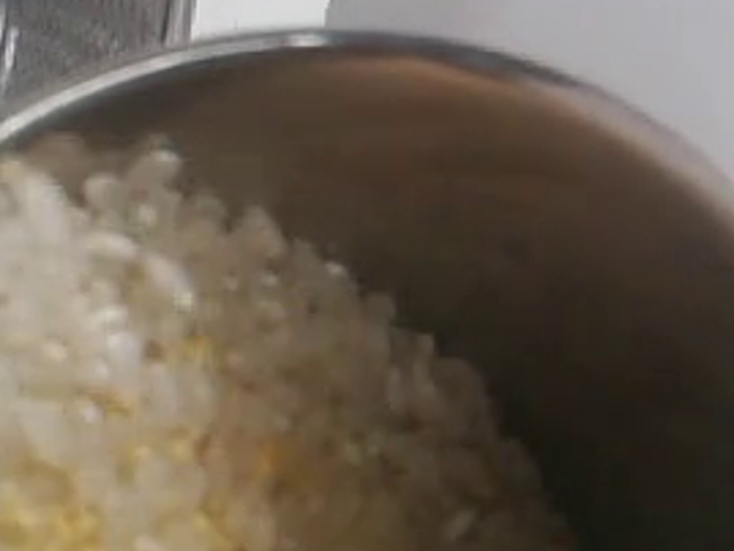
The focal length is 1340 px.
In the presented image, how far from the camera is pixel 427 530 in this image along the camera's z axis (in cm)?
9.3

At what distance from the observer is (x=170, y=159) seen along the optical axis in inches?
3.92

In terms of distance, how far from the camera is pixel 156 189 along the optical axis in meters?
0.101

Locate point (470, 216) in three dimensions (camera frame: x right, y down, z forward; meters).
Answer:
(0.008, -0.005, 0.104)

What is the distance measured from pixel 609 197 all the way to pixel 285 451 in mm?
30

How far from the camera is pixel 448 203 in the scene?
10.3 centimetres

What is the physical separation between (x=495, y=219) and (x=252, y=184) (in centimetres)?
1.9

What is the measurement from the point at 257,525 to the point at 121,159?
0.091 ft

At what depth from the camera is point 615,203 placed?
94 mm

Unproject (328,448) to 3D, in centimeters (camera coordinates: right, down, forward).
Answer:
(-0.3, 1.3, 10.2)

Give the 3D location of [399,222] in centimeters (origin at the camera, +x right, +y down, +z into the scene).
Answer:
(0.3, -0.4, 10.7)

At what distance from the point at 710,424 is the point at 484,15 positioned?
2.659ft

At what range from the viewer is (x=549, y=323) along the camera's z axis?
108 millimetres

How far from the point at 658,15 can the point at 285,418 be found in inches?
31.12

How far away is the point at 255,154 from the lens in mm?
101

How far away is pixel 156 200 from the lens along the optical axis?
0.330ft

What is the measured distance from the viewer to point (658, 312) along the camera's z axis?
0.098 meters
